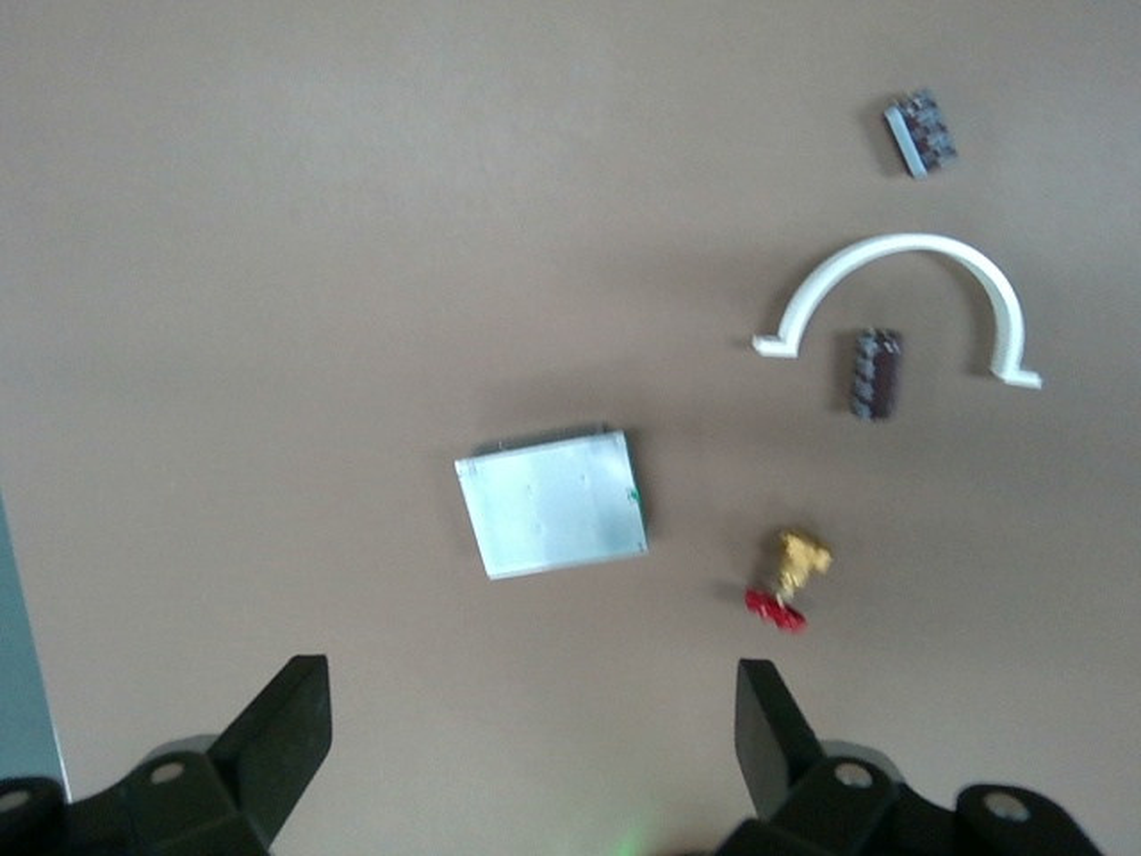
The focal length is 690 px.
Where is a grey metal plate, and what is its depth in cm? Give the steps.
Pixel: (553, 507)
Endpoints: (473, 521), (636, 490)
Size in pixels = sqrt((636 - 473)^2 + (521 - 490)^2) = 166 px
True size ≈ 12.8 cm
Distance from the camera = focal length * true size / size in pixels = 690 * 12.8 / 166 = 53.2 cm
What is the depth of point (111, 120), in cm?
49.5
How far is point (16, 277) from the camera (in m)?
0.54
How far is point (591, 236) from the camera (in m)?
0.50
